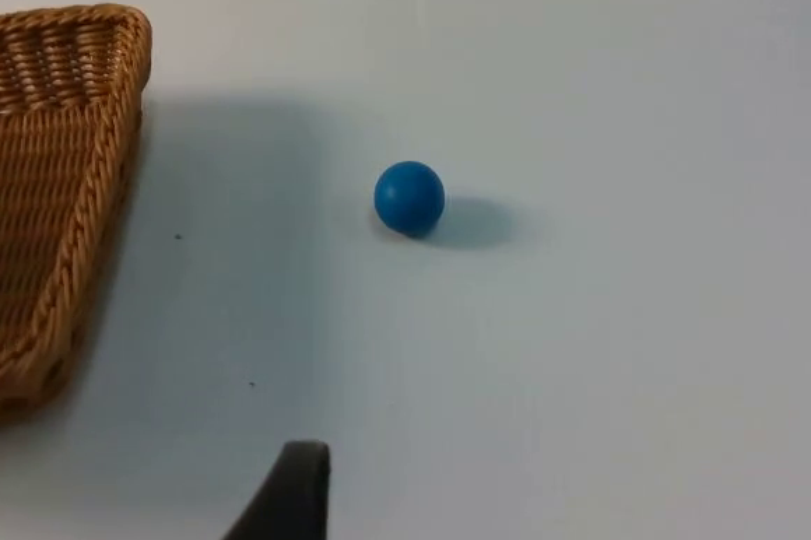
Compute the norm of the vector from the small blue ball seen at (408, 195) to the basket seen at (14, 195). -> About 9.9 in.
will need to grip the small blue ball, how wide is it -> About 1.6 in.
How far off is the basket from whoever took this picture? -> About 21.3 in.
